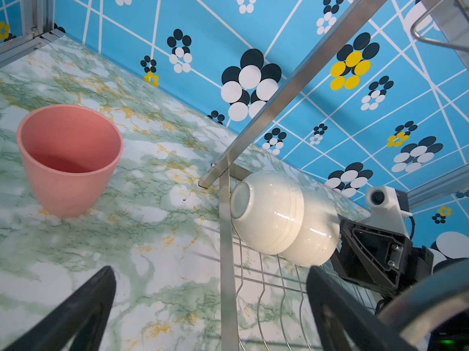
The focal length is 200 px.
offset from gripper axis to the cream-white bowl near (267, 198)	right by 8.8 centimeters and down by 8.1 centimeters
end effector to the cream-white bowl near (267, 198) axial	17.3 centimeters
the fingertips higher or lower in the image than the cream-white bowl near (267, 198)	lower
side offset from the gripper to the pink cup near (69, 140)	left by 15.3 centimeters
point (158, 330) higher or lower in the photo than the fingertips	lower
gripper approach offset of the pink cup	14.5 centimeters
